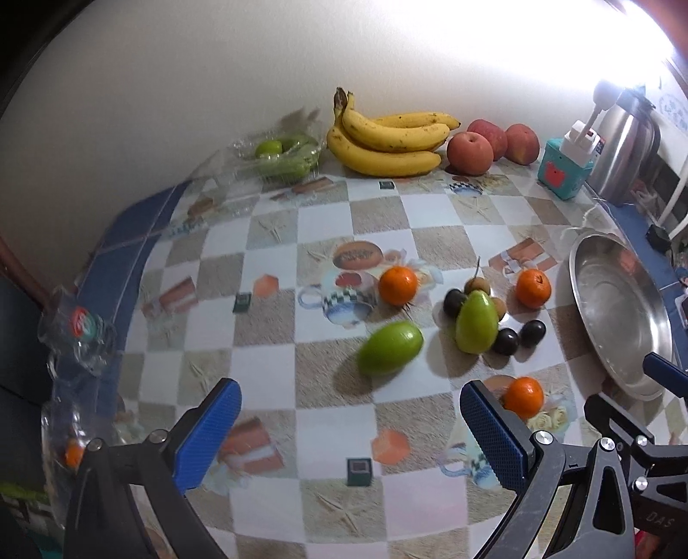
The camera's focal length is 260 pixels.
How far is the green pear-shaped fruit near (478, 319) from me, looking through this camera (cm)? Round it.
About 19 cm.
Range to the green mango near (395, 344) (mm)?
The depth is 197 mm.
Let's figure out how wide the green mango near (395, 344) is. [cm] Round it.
It's about 3 cm across.
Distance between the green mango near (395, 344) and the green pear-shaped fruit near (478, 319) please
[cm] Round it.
Looks like 7 cm.
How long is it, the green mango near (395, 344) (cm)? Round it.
I'd say 6 cm.
